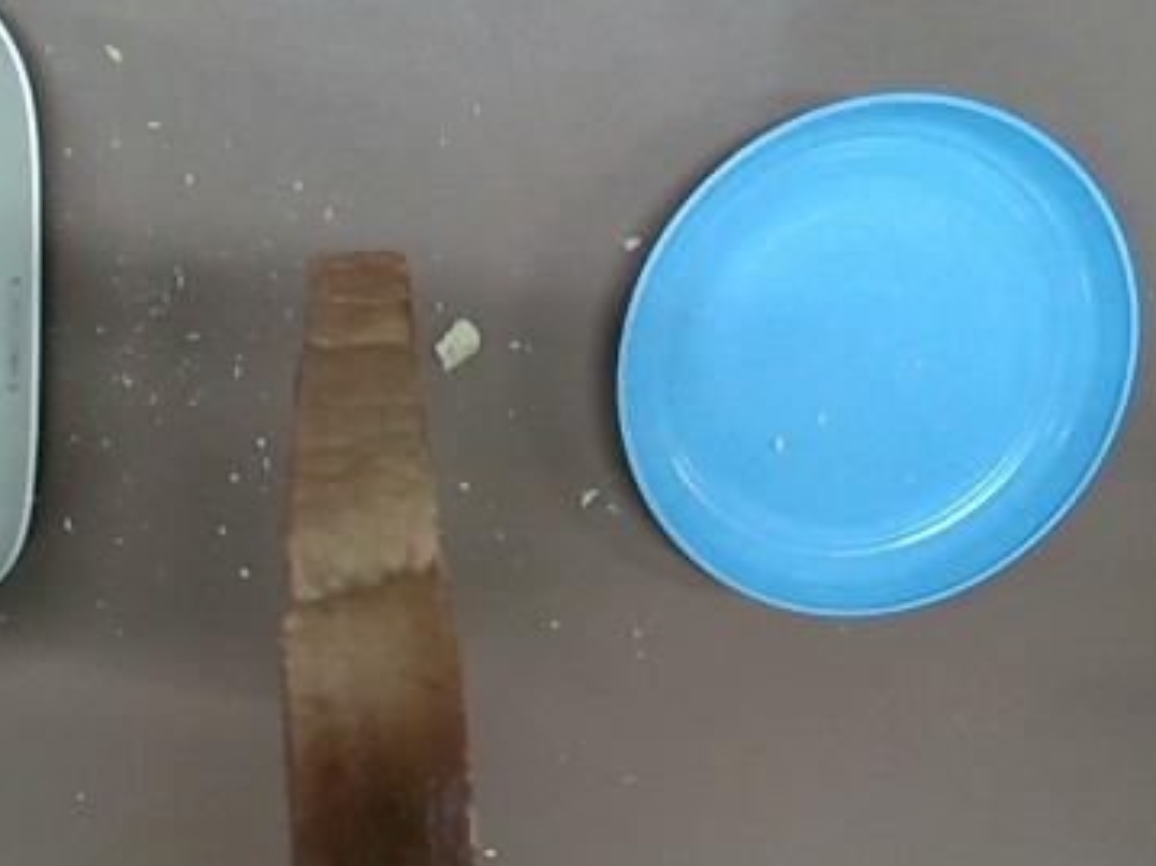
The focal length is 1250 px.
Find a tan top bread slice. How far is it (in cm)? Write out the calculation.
Position in the image: (375, 690)
Edges: (285, 635), (452, 624)
Size in the image = sqrt((452 - 285)^2 + (635 - 624)^2) = 167 px
True size: about 1.8 cm
Depth = focal length * true size / size in the image = 1250 * 1.8 / 167 = 13.5 cm
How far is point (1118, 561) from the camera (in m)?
0.52
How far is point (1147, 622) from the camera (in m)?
0.53
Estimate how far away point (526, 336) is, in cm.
47.4
